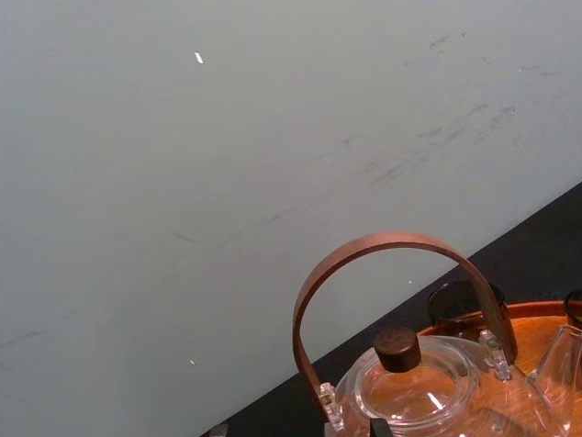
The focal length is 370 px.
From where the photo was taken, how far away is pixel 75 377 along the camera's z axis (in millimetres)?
408

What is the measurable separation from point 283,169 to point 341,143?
73 mm

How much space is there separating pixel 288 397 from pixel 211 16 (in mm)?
432

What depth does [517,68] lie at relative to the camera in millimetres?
453

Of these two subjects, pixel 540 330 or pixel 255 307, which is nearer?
pixel 540 330

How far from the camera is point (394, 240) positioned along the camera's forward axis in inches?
8.52

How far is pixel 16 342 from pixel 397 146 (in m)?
0.476

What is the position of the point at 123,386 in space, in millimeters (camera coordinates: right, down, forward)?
(-196, 197, 424)

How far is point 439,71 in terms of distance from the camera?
0.426m

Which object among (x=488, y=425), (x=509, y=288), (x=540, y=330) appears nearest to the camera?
(x=488, y=425)

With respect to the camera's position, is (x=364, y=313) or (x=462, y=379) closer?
(x=462, y=379)

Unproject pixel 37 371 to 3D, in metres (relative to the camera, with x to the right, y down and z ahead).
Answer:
(-0.278, 0.168, 0.397)

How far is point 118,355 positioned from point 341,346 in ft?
0.879

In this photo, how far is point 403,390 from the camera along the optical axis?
203 mm

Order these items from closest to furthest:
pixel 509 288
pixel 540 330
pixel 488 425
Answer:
pixel 488 425 → pixel 540 330 → pixel 509 288

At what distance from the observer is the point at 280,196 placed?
413 millimetres

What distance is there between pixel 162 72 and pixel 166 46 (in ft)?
0.082

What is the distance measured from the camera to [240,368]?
45.6 centimetres

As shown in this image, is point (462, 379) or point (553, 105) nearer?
point (462, 379)

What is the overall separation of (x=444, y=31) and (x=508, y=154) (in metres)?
0.183

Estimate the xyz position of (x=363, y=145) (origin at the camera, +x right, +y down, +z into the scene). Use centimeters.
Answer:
(8.5, -8.5, 42.5)

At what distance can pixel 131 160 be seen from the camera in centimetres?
36.7

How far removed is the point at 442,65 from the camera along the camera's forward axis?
16.74 inches
